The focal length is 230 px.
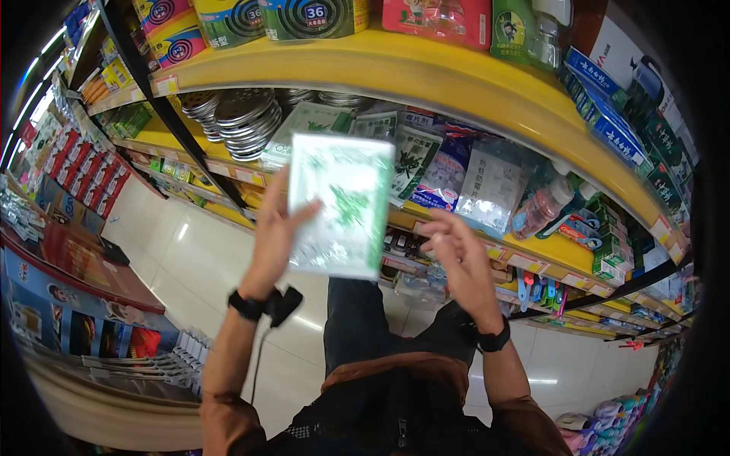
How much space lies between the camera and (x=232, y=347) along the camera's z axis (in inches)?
10.08

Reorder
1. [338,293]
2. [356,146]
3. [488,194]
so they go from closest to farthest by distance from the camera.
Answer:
[356,146] < [488,194] < [338,293]

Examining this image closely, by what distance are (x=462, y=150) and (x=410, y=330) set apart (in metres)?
0.838

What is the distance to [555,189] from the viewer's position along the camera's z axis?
0.811 ft

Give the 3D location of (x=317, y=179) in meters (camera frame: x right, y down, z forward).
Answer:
(-0.044, -0.058, 0.297)

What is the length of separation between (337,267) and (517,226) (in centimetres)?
32.7

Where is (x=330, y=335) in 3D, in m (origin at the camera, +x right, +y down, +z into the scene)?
(-0.050, 0.264, 0.510)

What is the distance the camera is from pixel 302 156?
0.284 m

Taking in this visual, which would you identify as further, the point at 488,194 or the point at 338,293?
the point at 338,293

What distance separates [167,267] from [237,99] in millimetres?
1353

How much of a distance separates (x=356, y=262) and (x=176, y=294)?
133.8 centimetres

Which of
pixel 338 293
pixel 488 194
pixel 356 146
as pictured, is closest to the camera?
pixel 356 146

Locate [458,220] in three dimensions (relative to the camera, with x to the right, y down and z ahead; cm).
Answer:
(14.0, -0.5, 28.5)

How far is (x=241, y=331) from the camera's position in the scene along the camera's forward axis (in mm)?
267

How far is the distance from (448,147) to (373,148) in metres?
0.203

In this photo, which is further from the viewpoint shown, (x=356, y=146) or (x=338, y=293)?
(x=338, y=293)

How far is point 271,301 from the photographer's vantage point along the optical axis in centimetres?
29.9

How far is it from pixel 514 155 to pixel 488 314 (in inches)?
12.22

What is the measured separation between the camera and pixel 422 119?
438 millimetres

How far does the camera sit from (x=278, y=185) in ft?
0.955

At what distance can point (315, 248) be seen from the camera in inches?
12.39

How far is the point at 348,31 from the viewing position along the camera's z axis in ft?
0.648
